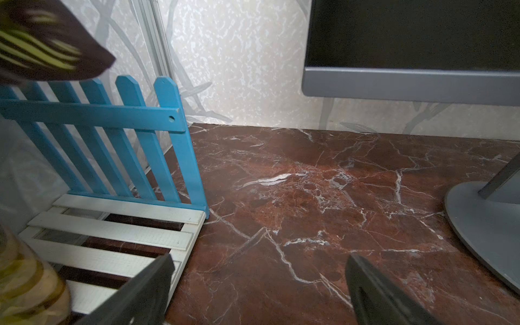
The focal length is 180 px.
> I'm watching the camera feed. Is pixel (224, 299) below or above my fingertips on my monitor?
In the image, pixel (224, 299) is below the fingertips.
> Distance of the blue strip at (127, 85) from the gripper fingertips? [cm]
That's about 17.9 cm.
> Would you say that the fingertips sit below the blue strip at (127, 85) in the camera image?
Yes.
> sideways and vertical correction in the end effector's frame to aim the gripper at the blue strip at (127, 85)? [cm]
It's 11.9 cm left and 7.2 cm up in the gripper's frame.
